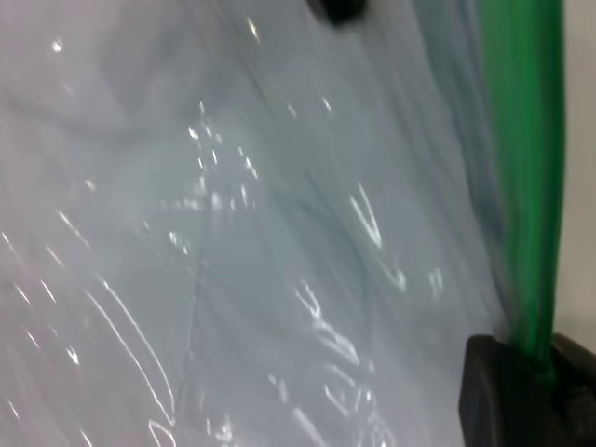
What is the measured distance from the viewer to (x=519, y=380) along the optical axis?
0.107 meters

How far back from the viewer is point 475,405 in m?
0.116

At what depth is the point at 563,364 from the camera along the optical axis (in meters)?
0.114

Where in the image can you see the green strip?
(526, 167)

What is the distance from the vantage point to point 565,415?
0.112 m

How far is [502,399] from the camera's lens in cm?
10.0
